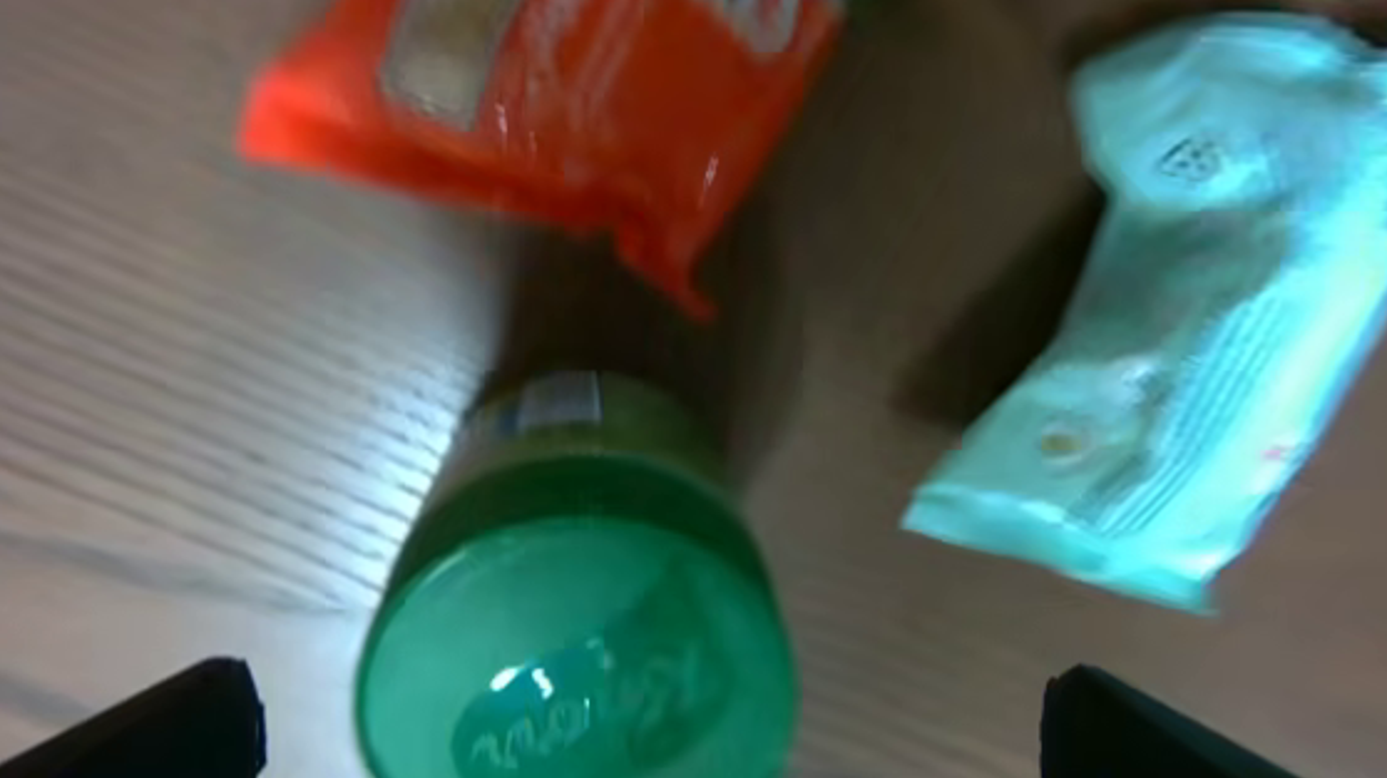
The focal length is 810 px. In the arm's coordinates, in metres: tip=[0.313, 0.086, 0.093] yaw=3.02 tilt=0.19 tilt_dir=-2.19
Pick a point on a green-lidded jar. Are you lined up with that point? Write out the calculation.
Green-lidded jar: at (580, 689)
Where the gripper would land: (628, 613)
Error right in the picture: about -0.006 m
Error up in the picture: about -0.013 m
Picture right, in the arm's axes = (cos(yaw), sin(yaw)) = (cos(3.02), sin(3.02)) = (-0.993, 0.121)
Picture up, in the arm's axes = (-sin(yaw), cos(yaw)) = (-0.121, -0.993)
Move = error right * picture right + error up * picture up = -0.006 * (-0.993, 0.121) + (-0.013) * (-0.121, -0.993) = (0.008, 0.012) m
New position = tip + move = (0.313, 0.086) + (0.008, 0.012) = (0.321, 0.098) m
Length of the move = sqrt(0.008^2 + 0.012^2) = 0.014 m
Lined up (within 0.02 m)? 0.014 < 0.02, so yes
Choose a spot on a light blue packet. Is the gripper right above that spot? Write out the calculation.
Light blue packet: at (1258, 135)
Where the gripper would land: (628, 613)
Error right in the picture: about 0.122 m
Error up in the picture: about 0.069 m
Picture right, in the arm's axes = (cos(yaw), sin(yaw)) = (cos(3.02), sin(3.02)) = (-0.993, 0.121)
Picture up, in the arm's axes = (-sin(yaw), cos(yaw)) = (-0.121, -0.993)
Move = error right * picture right + error up * picture up = 0.122 * (-0.993, 0.121) + 0.069 * (-0.121, -0.993) = (-0.129, -0.054) m
New position = tip + move = (0.313, 0.086) + (-0.129, -0.054) = (0.184, 0.032) m
Length of the move = sqrt((-0.129)^2 + (-0.054)^2) = 0.140 m
Lined up (within 0.02 m)? 0.140 >= 0.02, so no
